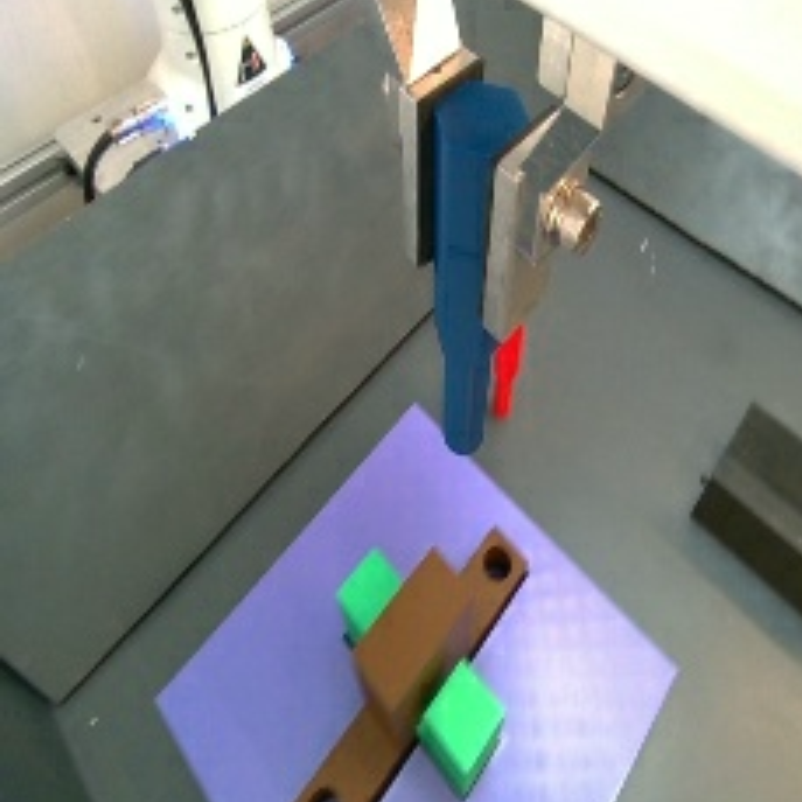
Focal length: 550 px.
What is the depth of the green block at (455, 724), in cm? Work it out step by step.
Real size ~ 3.7 cm
Edge pixels: (427, 708), (493, 747)
Size in the image = sqrt((493 - 427)**2 + (747 - 708)**2) = 77 px
Distance from the camera = focal length * real size / size in the image = 550 * 3.7 / 77 = 26.4 cm
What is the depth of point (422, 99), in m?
0.130
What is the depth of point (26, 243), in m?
0.679
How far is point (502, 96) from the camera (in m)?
0.137
